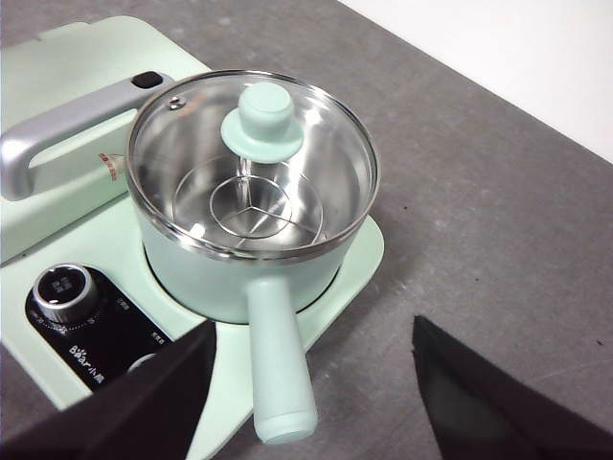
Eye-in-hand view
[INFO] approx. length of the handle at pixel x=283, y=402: 8cm
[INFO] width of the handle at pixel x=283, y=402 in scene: 3cm
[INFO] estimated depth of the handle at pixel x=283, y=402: 21cm
